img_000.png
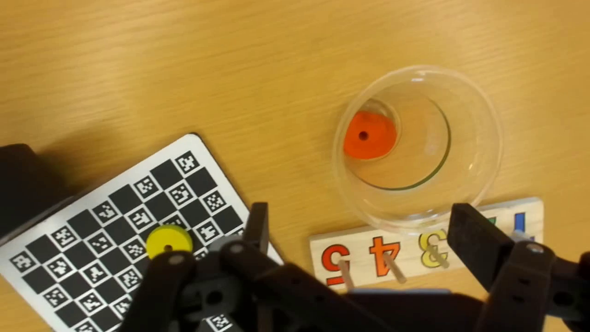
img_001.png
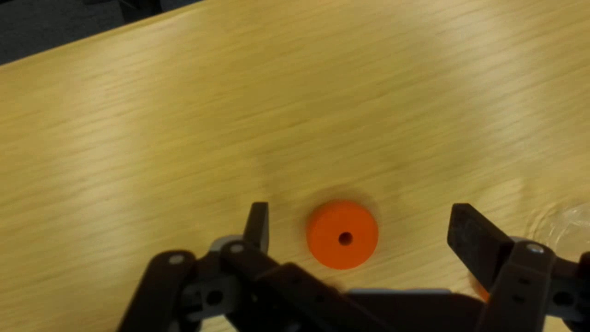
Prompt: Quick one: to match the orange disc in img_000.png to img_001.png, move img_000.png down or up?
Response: down

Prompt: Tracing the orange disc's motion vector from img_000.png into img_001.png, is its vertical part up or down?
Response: down

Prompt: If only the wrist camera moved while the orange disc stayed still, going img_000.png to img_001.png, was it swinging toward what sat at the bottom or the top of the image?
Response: the top

